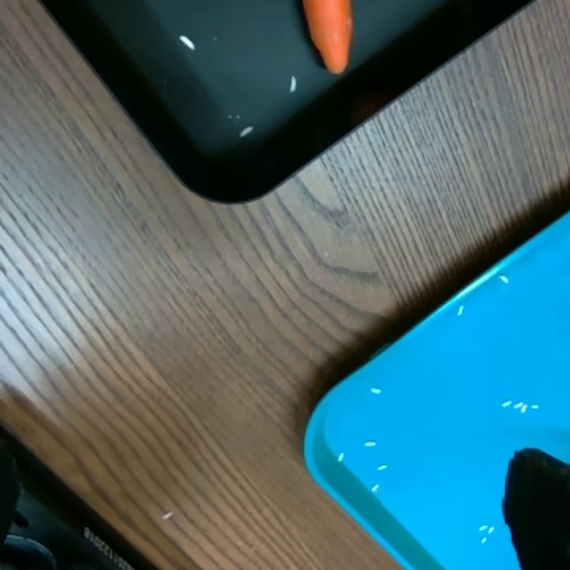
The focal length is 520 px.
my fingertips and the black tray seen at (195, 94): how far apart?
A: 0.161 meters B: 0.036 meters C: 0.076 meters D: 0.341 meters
A

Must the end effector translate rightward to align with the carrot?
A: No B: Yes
B

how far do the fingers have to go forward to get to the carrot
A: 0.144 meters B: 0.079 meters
A

